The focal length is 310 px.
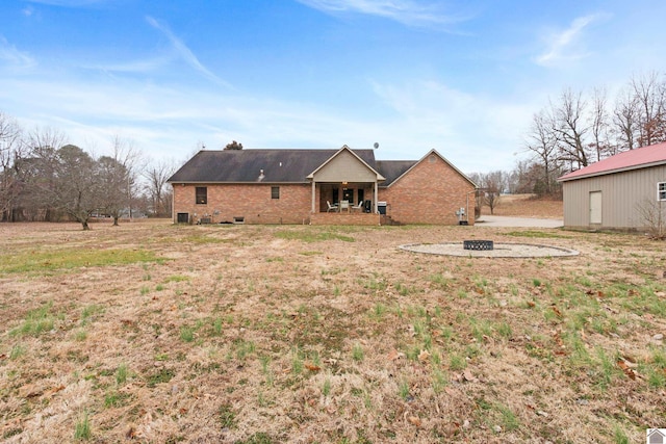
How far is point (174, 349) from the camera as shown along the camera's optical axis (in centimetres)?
332

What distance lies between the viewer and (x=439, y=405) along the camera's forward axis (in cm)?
242

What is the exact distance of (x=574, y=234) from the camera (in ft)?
51.7

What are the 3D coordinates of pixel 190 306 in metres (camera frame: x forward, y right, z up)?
(4.62, -2.14, -1.27)

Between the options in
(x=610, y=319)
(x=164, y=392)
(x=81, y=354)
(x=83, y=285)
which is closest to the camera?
(x=164, y=392)

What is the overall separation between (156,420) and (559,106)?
58.9 metres

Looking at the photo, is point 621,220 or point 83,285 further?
point 621,220

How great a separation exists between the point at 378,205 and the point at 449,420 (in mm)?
23175

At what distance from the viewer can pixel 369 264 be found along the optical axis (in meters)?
7.52

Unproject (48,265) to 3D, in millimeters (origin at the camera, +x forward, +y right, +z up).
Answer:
(7480, -6939, -1066)

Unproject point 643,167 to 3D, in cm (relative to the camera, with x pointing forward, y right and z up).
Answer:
(1493, 1511, 263)

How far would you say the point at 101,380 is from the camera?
2.78m

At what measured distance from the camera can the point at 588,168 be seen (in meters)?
18.9

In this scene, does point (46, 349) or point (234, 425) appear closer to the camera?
point (234, 425)

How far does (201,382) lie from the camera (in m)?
2.74

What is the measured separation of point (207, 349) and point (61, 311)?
275 cm

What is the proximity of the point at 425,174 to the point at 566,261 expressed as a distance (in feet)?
59.0

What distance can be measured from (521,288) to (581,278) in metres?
1.63

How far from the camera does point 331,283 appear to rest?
5.81m

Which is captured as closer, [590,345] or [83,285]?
[590,345]

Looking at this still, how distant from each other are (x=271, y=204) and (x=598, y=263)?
2088 cm

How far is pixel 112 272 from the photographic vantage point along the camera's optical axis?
22.3 feet

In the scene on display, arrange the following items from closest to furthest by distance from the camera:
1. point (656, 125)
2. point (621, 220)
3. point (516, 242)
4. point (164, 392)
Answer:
point (164, 392), point (516, 242), point (621, 220), point (656, 125)
